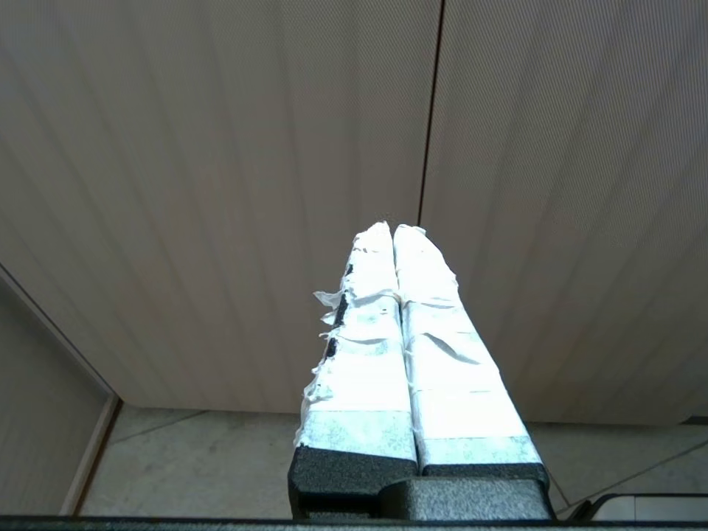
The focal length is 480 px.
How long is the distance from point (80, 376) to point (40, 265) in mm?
280

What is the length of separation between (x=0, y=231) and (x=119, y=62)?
9.75 inches

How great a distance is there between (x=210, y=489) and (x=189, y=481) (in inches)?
1.41

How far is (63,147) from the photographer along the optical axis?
36.8cm

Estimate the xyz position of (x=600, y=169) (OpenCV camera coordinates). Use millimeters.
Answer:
(184, -71, 360)

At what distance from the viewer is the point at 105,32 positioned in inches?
11.71

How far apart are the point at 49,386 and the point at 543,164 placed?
657 millimetres

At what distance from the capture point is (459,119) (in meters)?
0.332

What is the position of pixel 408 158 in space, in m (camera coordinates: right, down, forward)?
(0.041, -0.079, 0.359)

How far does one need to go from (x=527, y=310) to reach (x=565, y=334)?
0.225 feet

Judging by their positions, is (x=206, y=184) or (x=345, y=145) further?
(x=206, y=184)

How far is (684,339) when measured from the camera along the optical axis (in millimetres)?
530

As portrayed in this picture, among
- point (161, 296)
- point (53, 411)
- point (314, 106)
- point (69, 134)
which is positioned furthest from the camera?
point (53, 411)

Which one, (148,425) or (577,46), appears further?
(148,425)

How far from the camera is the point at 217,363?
62.1cm

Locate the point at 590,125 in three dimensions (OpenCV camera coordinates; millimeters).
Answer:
(163, -97, 332)

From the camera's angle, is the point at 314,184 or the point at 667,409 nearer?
the point at 314,184

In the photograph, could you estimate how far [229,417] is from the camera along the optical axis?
78.3 centimetres

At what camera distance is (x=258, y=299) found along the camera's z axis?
1.658ft

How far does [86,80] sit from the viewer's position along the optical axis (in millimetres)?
323

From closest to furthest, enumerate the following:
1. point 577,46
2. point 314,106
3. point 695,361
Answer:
point 577,46
point 314,106
point 695,361

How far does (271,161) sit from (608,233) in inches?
11.33

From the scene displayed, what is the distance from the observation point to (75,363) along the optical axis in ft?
2.236
